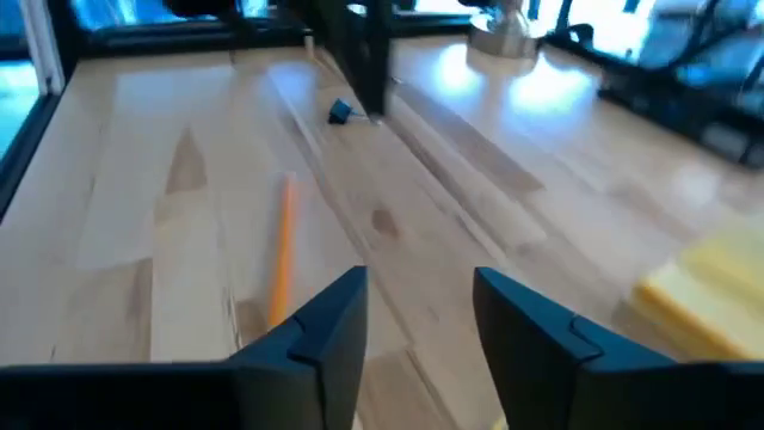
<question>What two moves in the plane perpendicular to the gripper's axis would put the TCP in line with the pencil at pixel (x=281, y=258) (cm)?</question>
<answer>Left: 8.1 cm and down: 5.8 cm.</answer>
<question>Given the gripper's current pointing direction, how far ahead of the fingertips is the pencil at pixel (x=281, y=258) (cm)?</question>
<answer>13.0 cm.</answer>
